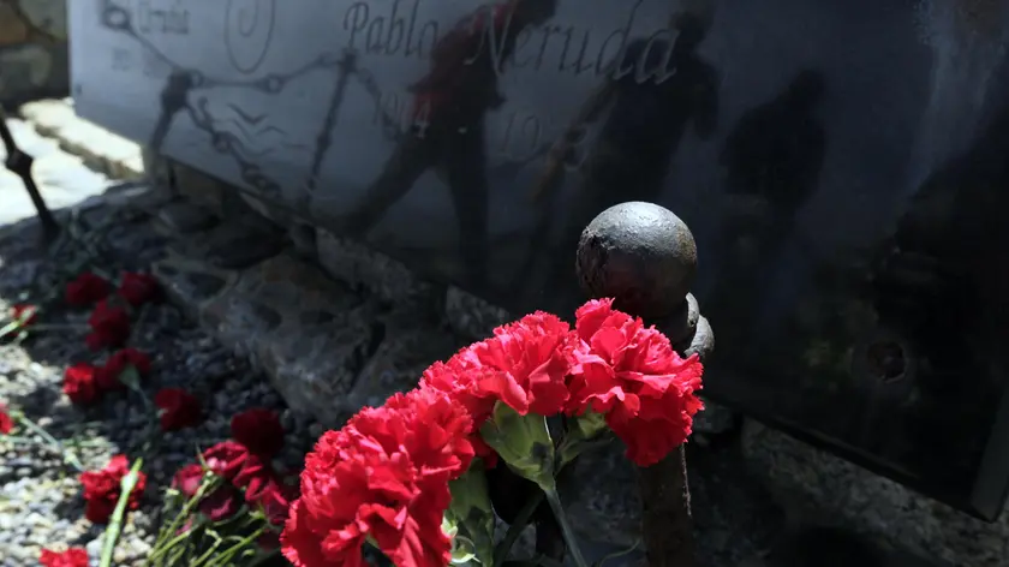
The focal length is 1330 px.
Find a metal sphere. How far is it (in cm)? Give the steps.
Position in the image: (638, 258)
Opposite edges: (581, 232), (691, 284)
Apparent size = sqrt((691 - 581)^2 + (284 - 232)^2) = 122 px
Real size ≈ 5.7 cm
Distance = focal length * real size / apparent size = 1330 * 5.7 / 122 = 62.1 cm
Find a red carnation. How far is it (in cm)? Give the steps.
Position in the image: (633, 382)
Opposite edges: (583, 306), (676, 446)
Apparent size = sqrt((676 - 583)^2 + (446 - 306)^2) = 168 px
Real size ≈ 7.4 cm
Distance = focal length * real size / apparent size = 1330 * 7.4 / 168 = 58.6 cm
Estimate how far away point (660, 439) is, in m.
0.594
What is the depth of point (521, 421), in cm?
58.4
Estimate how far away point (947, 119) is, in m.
0.774
